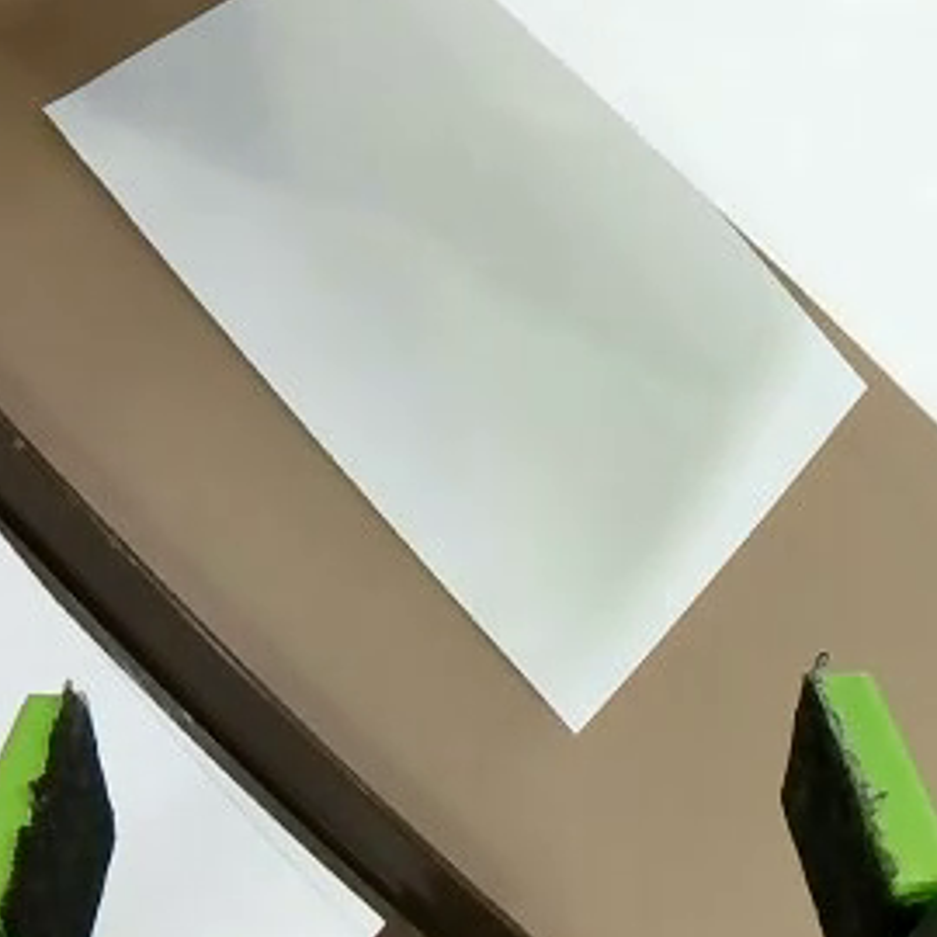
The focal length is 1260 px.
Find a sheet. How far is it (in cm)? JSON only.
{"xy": [511, 324], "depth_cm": 47.7}
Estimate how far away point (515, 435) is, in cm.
46.2
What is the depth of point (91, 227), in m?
0.430
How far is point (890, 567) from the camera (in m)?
0.505
